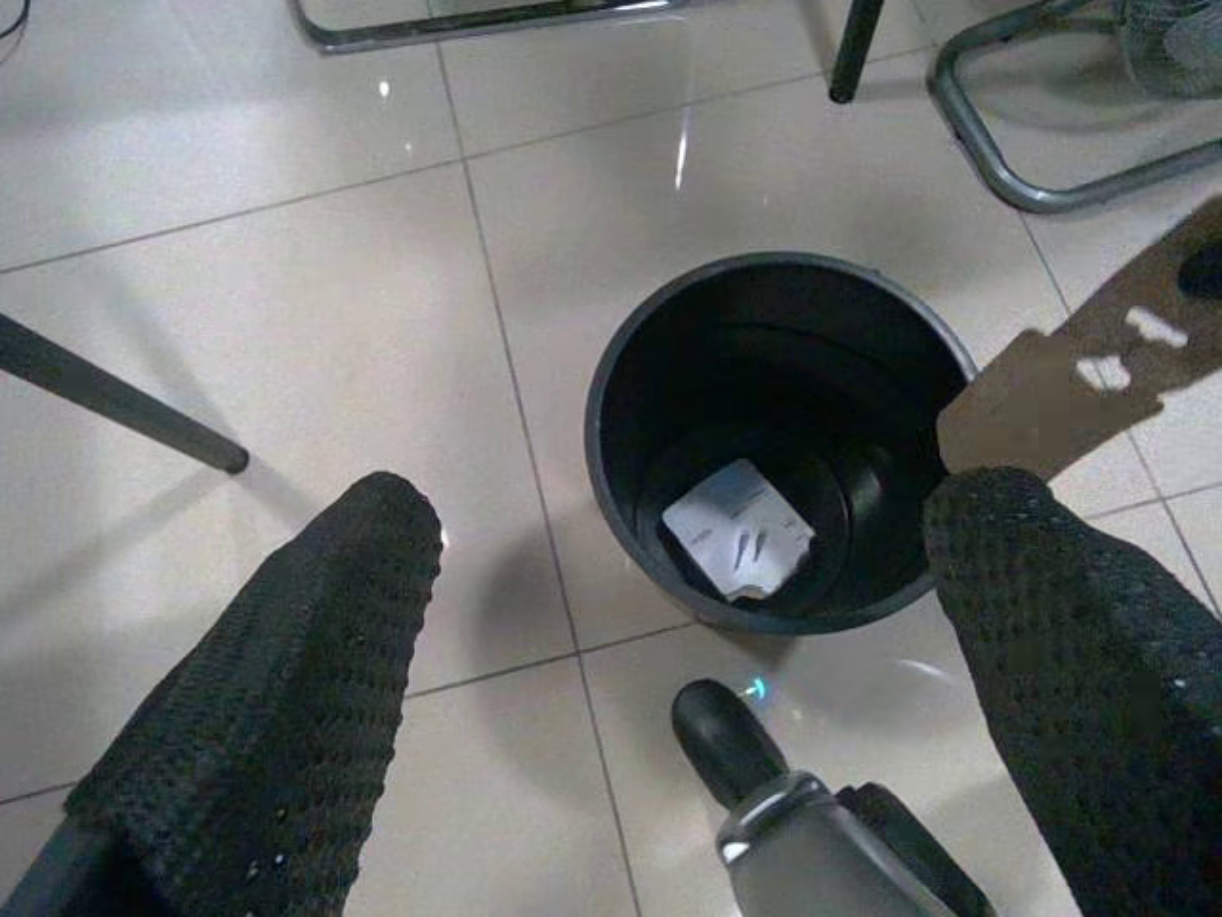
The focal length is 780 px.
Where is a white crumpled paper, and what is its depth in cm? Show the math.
Pixel: (739, 532)
Opposite edges: (698, 484), (784, 582)
Size in the image = sqrt((784 - 698)**2 + (582 - 484)**2) = 130 px
True size ~ 11.3 cm
Distance = focal length * true size / size in the image = 780 * 11.3 / 130 = 67.8 cm
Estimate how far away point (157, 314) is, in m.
0.79
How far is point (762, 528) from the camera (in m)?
0.68
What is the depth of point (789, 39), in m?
0.88
